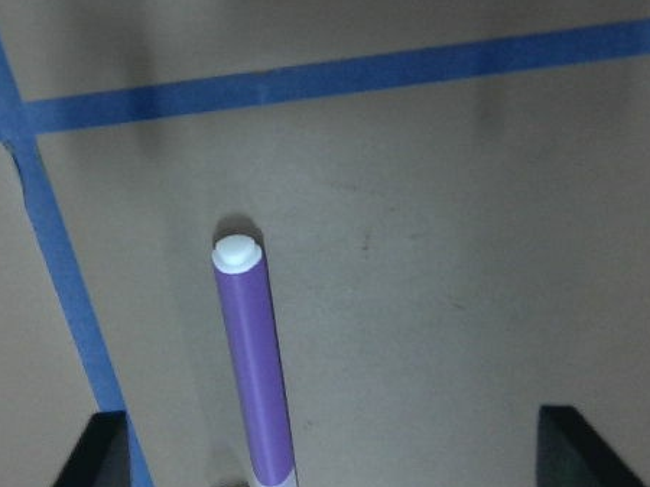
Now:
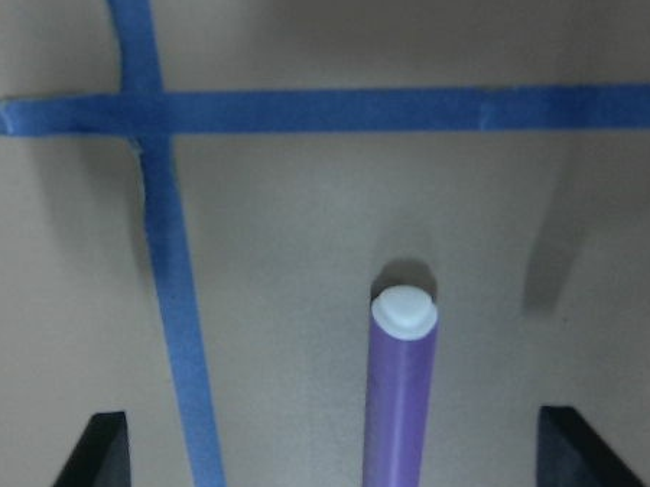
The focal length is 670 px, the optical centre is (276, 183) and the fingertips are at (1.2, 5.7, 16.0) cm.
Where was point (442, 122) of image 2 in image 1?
[232, 101]
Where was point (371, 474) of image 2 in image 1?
[242, 396]
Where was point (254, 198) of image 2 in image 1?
[108, 178]
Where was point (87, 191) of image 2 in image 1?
out of view
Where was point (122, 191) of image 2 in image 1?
[3, 185]
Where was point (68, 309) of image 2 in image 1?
out of view
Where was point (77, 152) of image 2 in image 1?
out of view
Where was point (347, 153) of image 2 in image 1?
[169, 134]
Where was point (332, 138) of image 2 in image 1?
[155, 123]
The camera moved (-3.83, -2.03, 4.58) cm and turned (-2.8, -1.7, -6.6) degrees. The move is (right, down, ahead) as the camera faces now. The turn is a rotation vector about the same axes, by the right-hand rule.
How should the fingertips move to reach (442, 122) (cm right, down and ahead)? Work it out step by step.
Match in image 1: (232, 101)
Lens distortion: small
With the camera's turn undone = (232, 101) rotated by (2.8, 1.7, 6.6) degrees = (263, 64)
Disparity in x = 263 - 442 = -179 px
Pixels from centre = 263 - 276 = -13 px
Depth = (focal length * move right - pixels from centre * move ahead) / disparity = (670 * (-3.83) - (-13) * 4.58) / (-179) = (-2566.1 - (-59.54)) / (-179) = -2506.56 / (-179) = 14.0 cm
Right of the camera = (x - centre x) * depth / focal length = (442 - 276) * 14.0 / 670 = 3.5 cm
Down from the camera = (y - centre y) * depth / focal length = (122 - 183) * 14.0 / 670 = -1.3 cm
From the fingertips = (right, down, depth) - fingertips = (3.5, -1.3, 14.0) - (1.2, 5.7, 16.0) = (2.3, -7.0, -2.0) cm
If I closed now, would that point be between the fingertips? no
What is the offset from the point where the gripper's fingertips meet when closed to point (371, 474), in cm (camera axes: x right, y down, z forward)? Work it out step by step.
Match in image 1: (242, 396)
Lens distortion: small
With the camera's turn undone = (242, 396) rotated by (2.8, 1.7, 6.6) degrees = (240, 356)
Disparity in x = 240 - 371 = -131 px
Pixels from centre = 240 - 276 = -36 px
Depth = (focal length * move right - pixels from centre * move ahead) / disparity = (670 * (-3.83) - (-36) * 4.58) / (-131) = (-2566.1 - (-164.88)) / (-131) = -2401.22 / (-131) = 18.3 cm
Right of the camera = (x - centre x) * depth / focal length = (371 - 276) * 18.3 / 670 = 2.6 cm
Down from the camera = (y - centre y) * depth / focal length = (474 - 183) * 18.3 / 670 = 7.9 cm
From the fingertips = (right, down, depth) - fingertips = (2.6, 7.9, 18.3) - (1.2, 5.7, 16.0) = (1.4, 2.2, 2.3) cm
If I closed now, would that point be between the fingertips? no
